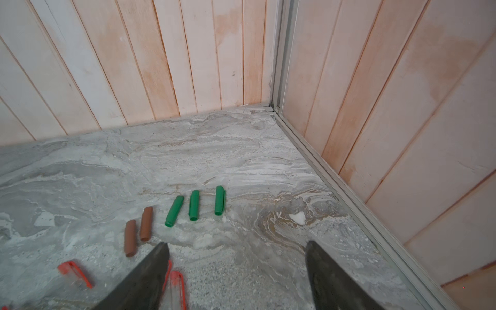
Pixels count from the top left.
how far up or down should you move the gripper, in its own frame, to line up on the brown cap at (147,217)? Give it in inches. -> Go 3.7 in down.
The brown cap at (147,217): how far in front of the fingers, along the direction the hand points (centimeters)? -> I'd say 11.2 cm.
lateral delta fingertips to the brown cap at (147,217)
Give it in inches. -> For the brown cap at (147,217): 4.6 in left.
